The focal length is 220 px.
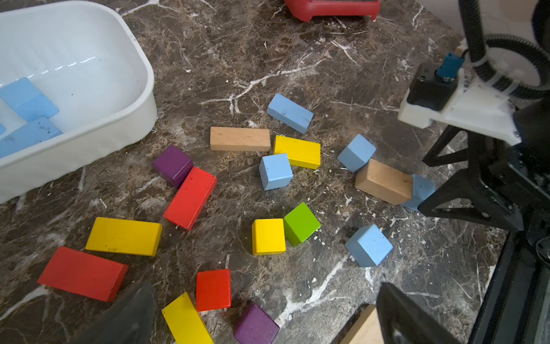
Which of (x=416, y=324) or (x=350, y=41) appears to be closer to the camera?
(x=416, y=324)

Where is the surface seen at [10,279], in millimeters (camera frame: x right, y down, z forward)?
(-236, 89, 190)

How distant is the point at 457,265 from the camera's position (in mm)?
291

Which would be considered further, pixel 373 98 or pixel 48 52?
pixel 373 98

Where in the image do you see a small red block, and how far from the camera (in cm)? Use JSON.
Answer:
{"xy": [213, 287], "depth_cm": 19.6}

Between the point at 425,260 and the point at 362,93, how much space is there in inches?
9.55

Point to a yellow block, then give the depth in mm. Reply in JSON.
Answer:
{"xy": [187, 329], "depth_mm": 194}

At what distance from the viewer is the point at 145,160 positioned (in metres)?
0.256

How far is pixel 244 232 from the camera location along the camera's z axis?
0.816ft

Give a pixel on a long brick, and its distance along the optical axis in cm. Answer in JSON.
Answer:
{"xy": [288, 114], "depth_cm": 30.5}

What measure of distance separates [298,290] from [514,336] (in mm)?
259

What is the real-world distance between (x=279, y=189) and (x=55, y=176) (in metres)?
0.235

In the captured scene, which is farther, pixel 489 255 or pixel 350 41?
pixel 350 41

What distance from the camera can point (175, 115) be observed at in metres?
0.285

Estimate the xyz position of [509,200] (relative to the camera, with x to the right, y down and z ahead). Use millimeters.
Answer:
(203, 23, 202)

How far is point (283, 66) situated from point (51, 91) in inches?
12.24

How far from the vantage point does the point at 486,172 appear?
0.204m

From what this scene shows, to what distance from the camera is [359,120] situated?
34.8 cm

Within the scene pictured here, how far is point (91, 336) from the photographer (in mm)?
64

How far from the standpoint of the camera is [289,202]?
10.78 inches
